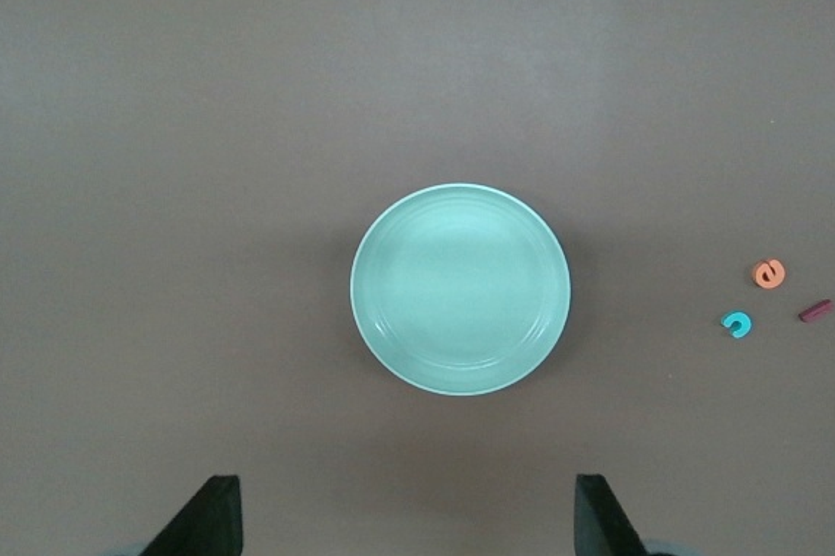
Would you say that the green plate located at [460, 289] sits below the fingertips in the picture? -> no
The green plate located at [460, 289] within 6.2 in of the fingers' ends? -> no
